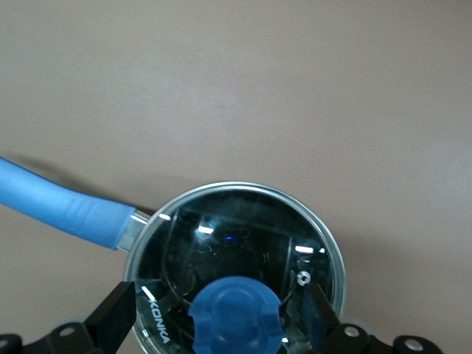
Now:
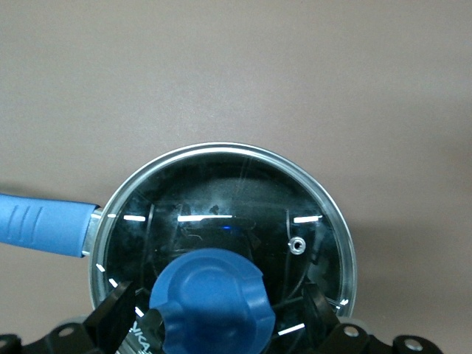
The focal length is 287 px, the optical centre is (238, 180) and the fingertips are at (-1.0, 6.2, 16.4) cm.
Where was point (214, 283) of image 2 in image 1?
[240, 303]
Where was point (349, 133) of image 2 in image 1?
[353, 180]
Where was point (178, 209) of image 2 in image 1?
[199, 218]
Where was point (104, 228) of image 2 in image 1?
[146, 233]
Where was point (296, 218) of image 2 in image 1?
[297, 246]
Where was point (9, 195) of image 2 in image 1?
[65, 187]
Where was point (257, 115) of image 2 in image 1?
[281, 149]
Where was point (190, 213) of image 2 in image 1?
[209, 225]
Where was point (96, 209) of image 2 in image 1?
[136, 212]
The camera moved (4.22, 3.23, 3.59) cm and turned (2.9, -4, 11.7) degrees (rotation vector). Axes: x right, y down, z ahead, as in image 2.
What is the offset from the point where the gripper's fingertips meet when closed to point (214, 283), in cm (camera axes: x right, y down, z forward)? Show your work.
Same point in image 1: (240, 303)
Lens distortion: small
With the camera's turn undone = (240, 303) rotated by (-2.9, 4, -11.7) degrees = (287, 316)
Shift in x = 287 - 214 = 73 px
Pixels from centre = 287 - 238 = 49 px
Depth = (focal length * move right - pixels from centre * move ahead) / shift = (287 * 4.22 - 49 * 3.59) / 73 = (1211.14 - 175.91) / 73 = 1035.23 / 73 = 14.2 cm
Right of the camera = (x - centre x) * depth / focal length = (214 - 238) * 14.2 / 287 = -1.2 cm
Down from the camera = (y - centre y) * depth / focal length = (283 - 180) * 14.2 / 287 = 5.1 cm
Offset = (right, down, depth) - fingertips = (-1.2, 5.1, 14.2) - (-1.0, 6.2, 16.4) = (-0.2, -1.1, -2.2) cm
Between the fingers? maybe
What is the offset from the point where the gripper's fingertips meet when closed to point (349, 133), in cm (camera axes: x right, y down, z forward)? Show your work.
Same point in image 1: (353, 180)
Lens distortion: small
With the camera's turn undone = (353, 180) rotated by (-2.9, 4, -11.7) degrees = (376, 169)
Shift in y = 169 - 133 = 36 px
Pixels from centre = 169 - 180 = -11 px
Depth = (focal length * move down - pixels from centre * move ahead) / shift = (287 * 3.23 - (-11) * 3.59) / 36 = (927.01 - (-39.49)) / 36 = 966.5 / 36 = 26.8 cm
Right of the camera = (x - centre x) * depth / focal length = (349 - 238) * 26.8 / 287 = 10.4 cm
Down from the camera = (y - centre y) * depth / focal length = (133 - 180) * 26.8 / 287 = -4.4 cm
Offset = (right, down, depth) - fingertips = (10.4, -4.4, 26.8) - (-1.0, 6.2, 16.4) = (11.4, -10.6, 10.4) cm
Between the fingers? no
